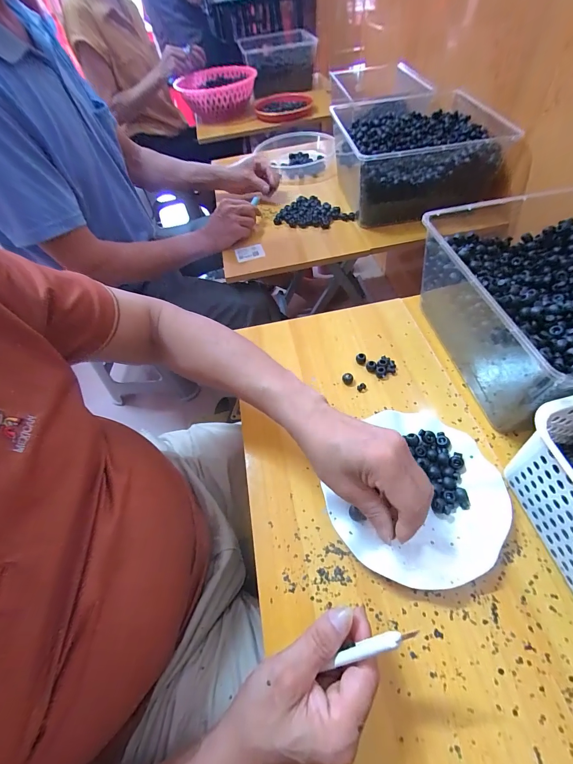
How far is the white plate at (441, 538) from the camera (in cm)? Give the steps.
Opposite edges: (323, 497), (510, 497)
Physical size ≈ 20.7 cm
Size in pixels = 510 - 323 = 187 px
Focal length ≈ 320 px
Depth = focal length * physical size / size in pixels = 320 * 20.7 / 187 = 35.4 cm
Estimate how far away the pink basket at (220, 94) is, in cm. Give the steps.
Opposite edges: (173, 87), (256, 72)
Physical size ≈ 31.4 cm
Size in pixels = sqrt((256 - 173)^2 + (87 - 72)^2) = 84 px
Depth = focal length * physical size / size in pixels = 320 * 31.4 / 84 = 119.6 cm
